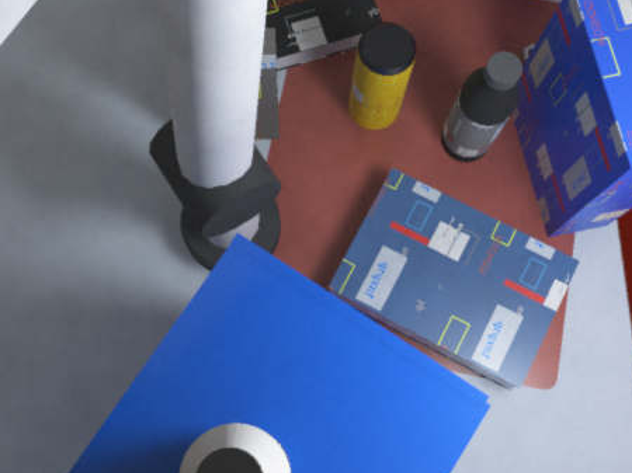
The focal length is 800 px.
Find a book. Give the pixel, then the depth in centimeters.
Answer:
(454, 280), 77.3 centimeters

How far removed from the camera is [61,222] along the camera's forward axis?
2.674ft

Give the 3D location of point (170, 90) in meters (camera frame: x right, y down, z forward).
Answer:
(-0.090, -0.090, 0.498)

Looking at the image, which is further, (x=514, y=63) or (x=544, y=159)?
(x=544, y=159)

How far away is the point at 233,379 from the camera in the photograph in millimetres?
461

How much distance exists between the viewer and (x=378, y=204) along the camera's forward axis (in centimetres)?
79.0

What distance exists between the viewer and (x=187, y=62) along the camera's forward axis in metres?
0.436

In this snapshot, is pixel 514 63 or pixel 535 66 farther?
pixel 535 66

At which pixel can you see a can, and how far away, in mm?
[381, 75], 723 mm

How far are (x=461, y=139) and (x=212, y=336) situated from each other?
41.3 centimetres

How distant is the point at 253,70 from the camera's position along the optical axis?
46.5 cm

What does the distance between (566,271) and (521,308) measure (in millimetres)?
58

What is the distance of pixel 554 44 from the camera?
28.21 inches

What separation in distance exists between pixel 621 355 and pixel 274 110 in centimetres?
41.5

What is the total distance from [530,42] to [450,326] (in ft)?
1.093

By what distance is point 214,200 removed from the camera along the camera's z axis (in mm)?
601

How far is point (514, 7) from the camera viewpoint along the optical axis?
890mm

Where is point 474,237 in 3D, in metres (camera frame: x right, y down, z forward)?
(0.153, 0.001, 0.784)
